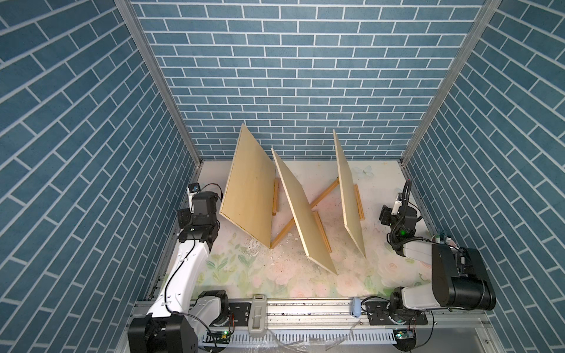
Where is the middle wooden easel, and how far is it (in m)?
(274, 210), 0.966 m
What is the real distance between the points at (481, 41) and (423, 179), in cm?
59.3
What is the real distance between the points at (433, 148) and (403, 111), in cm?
22.2
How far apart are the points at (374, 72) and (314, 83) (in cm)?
25.0
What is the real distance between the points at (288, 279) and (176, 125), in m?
0.876
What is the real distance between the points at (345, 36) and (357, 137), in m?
0.491
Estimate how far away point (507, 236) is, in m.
0.671
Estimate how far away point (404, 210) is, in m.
0.740
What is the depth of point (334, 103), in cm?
99.9
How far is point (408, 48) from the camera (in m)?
0.821
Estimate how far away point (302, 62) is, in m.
0.862
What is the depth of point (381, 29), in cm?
77.3
